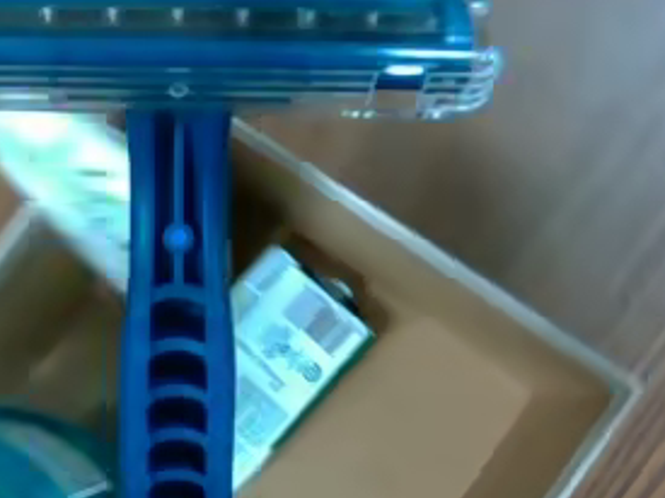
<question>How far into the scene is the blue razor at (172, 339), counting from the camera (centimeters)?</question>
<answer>~7.7 centimeters</answer>
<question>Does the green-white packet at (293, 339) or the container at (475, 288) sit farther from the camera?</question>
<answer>the green-white packet</answer>
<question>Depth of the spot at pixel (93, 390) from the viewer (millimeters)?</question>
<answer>~334 millimeters</answer>
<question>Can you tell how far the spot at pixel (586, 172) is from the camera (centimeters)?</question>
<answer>~35.8 centimeters</answer>
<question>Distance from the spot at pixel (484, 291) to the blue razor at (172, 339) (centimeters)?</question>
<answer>~18.1 centimeters</answer>
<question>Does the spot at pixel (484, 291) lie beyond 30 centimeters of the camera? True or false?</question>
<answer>false</answer>
